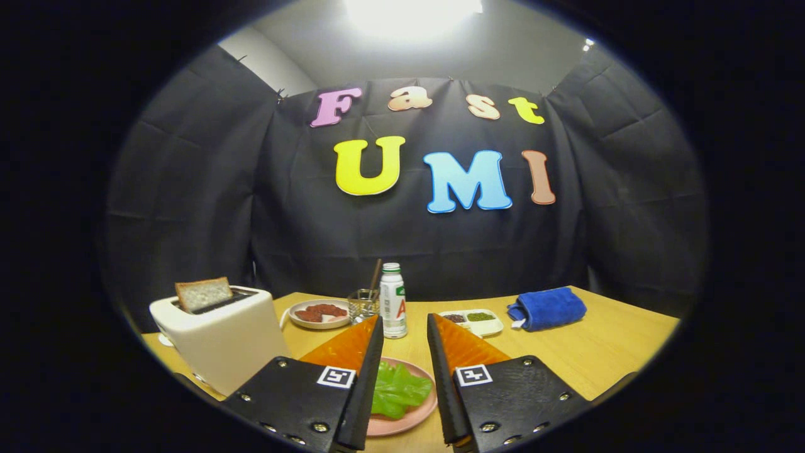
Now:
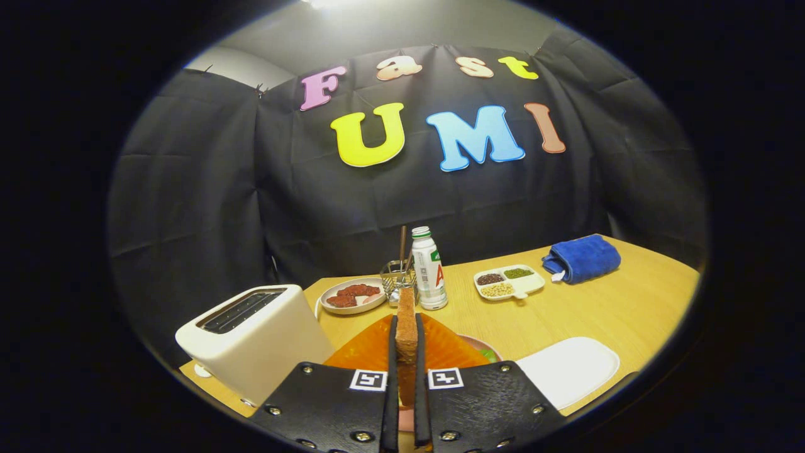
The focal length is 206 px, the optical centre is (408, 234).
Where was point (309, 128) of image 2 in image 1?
[314, 145]
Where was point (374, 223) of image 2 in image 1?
[354, 250]
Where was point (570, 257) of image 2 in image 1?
[533, 307]
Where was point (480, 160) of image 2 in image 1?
[467, 205]
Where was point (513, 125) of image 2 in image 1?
[506, 173]
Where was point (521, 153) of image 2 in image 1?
[508, 203]
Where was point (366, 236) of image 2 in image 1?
[344, 261]
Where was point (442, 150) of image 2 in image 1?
[432, 190]
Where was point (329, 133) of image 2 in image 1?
[331, 155]
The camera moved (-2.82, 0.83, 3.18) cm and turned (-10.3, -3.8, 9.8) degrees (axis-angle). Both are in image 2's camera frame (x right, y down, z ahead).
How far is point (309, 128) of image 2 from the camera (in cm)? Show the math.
Same point in image 1: (314, 145)
Lens distortion: too large to triangulate
Depth by eye ≈ 74.4 cm
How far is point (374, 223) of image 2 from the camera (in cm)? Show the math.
Same point in image 1: (354, 250)
Lens distortion: small
Without the rotation = (354, 250) rotated by (10.3, 3.8, -9.8) degrees = (369, 221)
Parallax in x = 369 - 374 = -5 px, too small to triangulate
Depth by eye ≈ 77.7 cm
